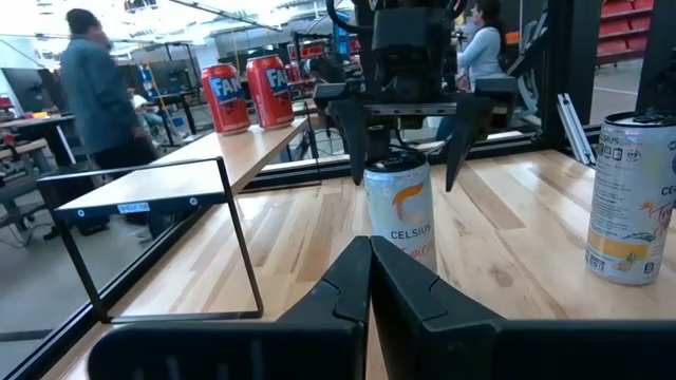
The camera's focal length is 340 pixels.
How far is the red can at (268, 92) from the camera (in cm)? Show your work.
Actual span ≈ 6.4 cm
Edges: (251, 96), (287, 88)
Span in pixels = √((287 − 251)² + (96 − 88)²) = 37 px
Depth = focal length × actual span ÷ span in pixels = 340 × 6.4 ÷ 37 = 58.8 cm
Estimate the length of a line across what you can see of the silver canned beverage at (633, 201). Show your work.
Actual span ≈ 15.7 cm
Edges: (624, 282), (643, 114)
Span in pixels = √((643 − 624)² + (282 − 114)²) = 169 px
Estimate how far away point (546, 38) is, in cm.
64.6
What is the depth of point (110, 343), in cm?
3.5
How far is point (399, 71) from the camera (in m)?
0.30
